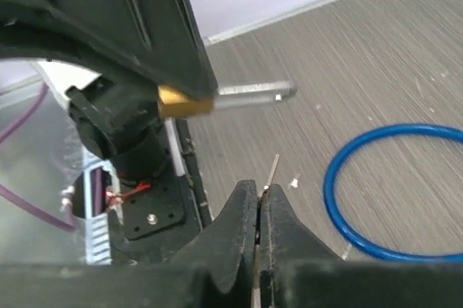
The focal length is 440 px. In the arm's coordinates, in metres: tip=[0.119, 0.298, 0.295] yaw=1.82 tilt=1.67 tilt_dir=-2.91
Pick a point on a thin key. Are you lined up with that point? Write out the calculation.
Thin key: at (275, 166)
Where the gripper would land if it went straight down: below the image
Offset right in the image ≈ -0.039 m
Offset up in the image ≈ 0.249 m
Image right, in the arm's axes = (cos(yaw), sin(yaw)) = (cos(1.82), sin(1.82)) = (-0.247, 0.969)
Image up, in the arm's axes = (-sin(yaw), cos(yaw)) = (-0.969, -0.247)
Move = offset right * image right + offset up * image up = -0.039 * (-0.247, 0.969) + 0.249 * (-0.969, -0.247) = (-0.232, -0.099) m
New position = tip + move = (0.119, 0.298) + (-0.232, -0.099) = (-0.113, 0.199) m
Length of the move = sqrt((-0.232)^2 + (-0.099)^2) = 0.252 m
Lined up (within 0.02 m)? 0.252 >= 0.02, so no
